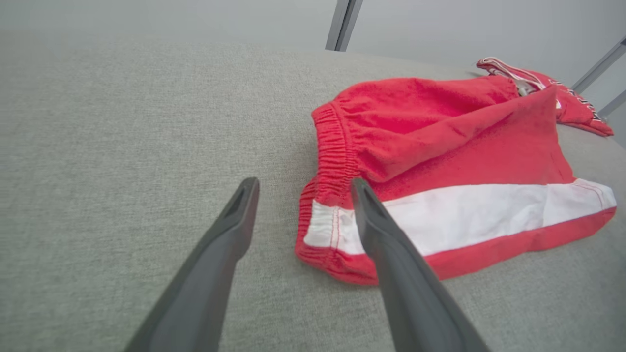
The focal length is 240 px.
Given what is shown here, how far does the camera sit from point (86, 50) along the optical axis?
0.25 meters

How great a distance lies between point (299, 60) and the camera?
317mm

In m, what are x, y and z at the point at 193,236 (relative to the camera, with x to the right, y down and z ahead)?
(-0.071, 0.036, 0.144)

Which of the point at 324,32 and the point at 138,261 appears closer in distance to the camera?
the point at 138,261

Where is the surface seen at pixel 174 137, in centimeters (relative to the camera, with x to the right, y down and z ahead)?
(-10.8, -3.0, 18.7)

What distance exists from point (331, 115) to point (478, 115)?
0.10 meters

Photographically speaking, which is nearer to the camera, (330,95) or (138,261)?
(138,261)

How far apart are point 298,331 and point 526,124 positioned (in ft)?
0.82

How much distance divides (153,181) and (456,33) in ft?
2.88

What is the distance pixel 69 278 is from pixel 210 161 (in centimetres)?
10.1

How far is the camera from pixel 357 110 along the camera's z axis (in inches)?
6.38

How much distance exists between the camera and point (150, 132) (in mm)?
186

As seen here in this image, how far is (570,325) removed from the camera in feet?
0.55

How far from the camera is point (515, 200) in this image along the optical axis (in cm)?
18.0

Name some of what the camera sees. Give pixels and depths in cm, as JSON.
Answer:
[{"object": "gathered waistband", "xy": [332, 146], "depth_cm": 13.6}]

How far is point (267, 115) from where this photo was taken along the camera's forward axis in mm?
224

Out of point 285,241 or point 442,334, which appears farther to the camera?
point 285,241

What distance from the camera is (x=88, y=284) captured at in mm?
119
